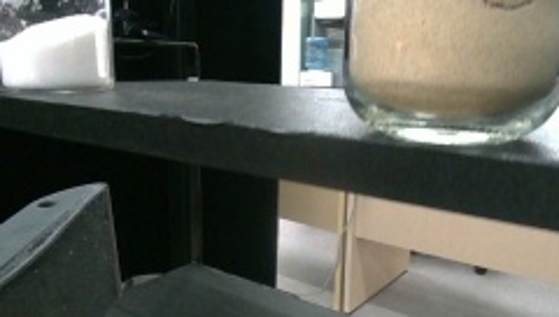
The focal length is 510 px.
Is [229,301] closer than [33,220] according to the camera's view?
No

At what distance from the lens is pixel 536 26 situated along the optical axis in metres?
0.111

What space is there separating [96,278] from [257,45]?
58.30 inches

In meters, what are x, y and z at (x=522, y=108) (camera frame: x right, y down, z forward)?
(0.057, -0.012, 0.116)

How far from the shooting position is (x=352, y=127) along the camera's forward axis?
151mm

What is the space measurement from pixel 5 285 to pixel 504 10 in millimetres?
107

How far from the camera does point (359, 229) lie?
2.036m

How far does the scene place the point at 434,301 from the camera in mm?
2268

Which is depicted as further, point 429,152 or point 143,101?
point 143,101

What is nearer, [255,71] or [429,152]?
[429,152]

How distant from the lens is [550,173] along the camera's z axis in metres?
0.104

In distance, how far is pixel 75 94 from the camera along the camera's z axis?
9.88 inches

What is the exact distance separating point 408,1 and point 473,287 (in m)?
2.571

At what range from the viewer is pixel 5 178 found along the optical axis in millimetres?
1269

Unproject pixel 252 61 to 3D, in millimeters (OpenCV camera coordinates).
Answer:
(-78, -291, 1542)

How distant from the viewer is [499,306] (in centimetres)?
221.9

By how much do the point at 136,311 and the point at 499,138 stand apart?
292 millimetres

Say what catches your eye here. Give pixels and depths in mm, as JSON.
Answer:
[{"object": "white-powder jar", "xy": [43, 5], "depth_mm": 247}, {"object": "brown jar", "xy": [457, 5], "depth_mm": 110}]
